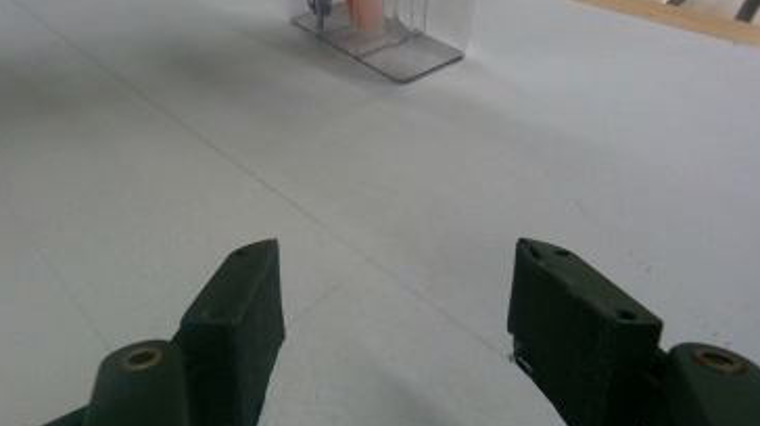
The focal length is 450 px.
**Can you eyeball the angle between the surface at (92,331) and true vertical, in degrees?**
90 degrees

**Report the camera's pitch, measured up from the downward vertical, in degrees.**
46 degrees

